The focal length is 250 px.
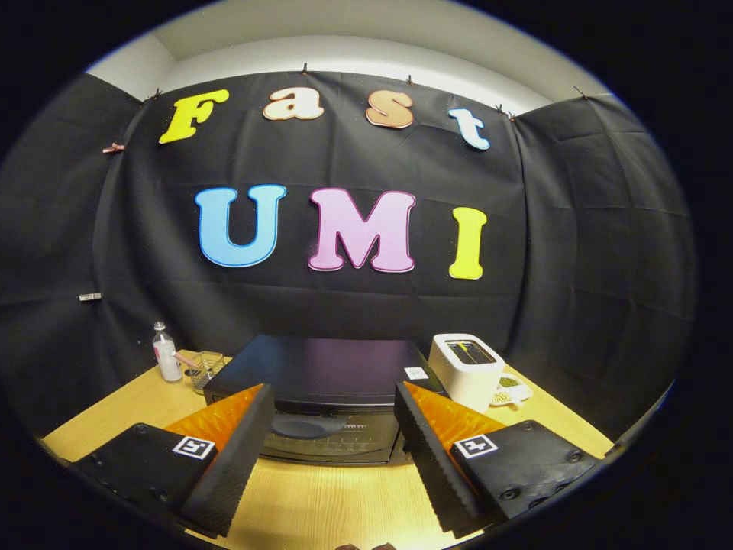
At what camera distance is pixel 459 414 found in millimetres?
95

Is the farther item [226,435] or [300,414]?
[300,414]

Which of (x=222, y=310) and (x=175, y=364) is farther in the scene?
(x=222, y=310)

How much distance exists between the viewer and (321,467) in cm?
26.9

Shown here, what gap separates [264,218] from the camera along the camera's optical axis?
2.421 feet

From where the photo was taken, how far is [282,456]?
26.5cm

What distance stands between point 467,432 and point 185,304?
883 mm

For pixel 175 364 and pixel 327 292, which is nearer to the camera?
pixel 175 364

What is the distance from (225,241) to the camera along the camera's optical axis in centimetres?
71.3

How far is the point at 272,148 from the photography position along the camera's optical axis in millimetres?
719

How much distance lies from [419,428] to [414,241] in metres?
0.801

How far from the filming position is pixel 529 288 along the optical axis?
3.134 ft

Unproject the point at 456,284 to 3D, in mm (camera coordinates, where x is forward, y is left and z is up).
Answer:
(893, -340, -38)

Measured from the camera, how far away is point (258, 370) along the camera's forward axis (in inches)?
11.84

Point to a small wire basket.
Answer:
(208, 368)

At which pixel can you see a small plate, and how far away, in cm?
(513, 393), 46.8 cm

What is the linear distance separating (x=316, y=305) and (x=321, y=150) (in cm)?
61.0

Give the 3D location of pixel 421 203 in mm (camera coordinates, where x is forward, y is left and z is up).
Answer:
(846, -199, 290)

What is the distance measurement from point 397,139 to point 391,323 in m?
0.779

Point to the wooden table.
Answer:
(311,504)
